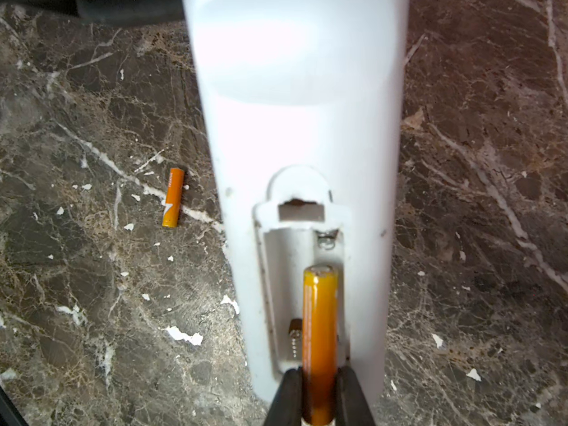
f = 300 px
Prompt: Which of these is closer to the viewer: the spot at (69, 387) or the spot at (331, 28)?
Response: The spot at (331, 28)

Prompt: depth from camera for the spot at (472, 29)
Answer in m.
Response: 0.204 metres

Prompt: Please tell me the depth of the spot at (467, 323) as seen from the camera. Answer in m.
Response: 0.186 metres

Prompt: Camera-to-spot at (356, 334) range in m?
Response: 0.089 metres

